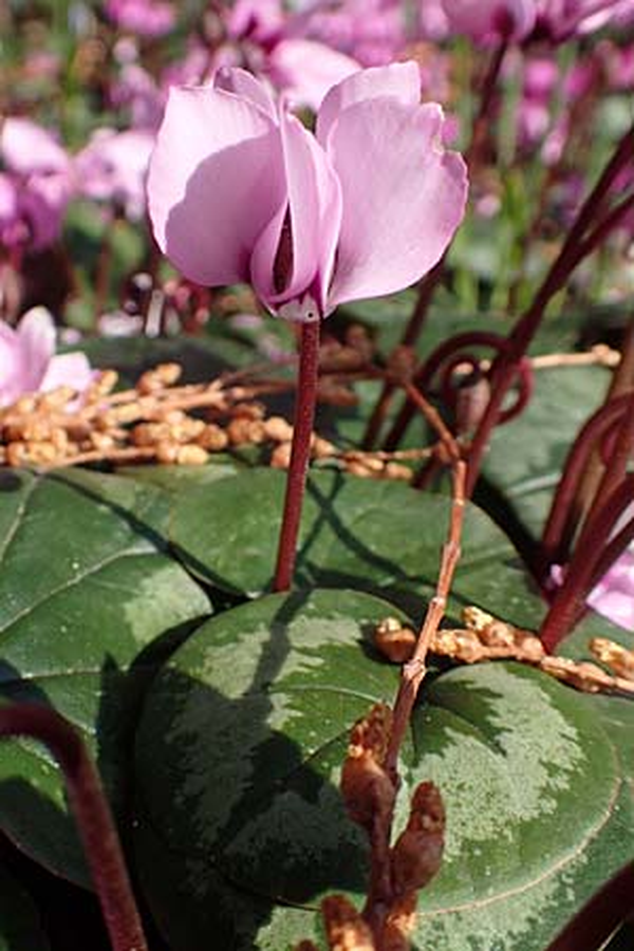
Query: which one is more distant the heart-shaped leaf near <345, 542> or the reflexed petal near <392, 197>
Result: the heart-shaped leaf
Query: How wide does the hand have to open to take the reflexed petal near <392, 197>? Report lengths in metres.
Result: 0.007 meters
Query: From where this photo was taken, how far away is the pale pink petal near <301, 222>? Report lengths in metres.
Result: 0.122 meters
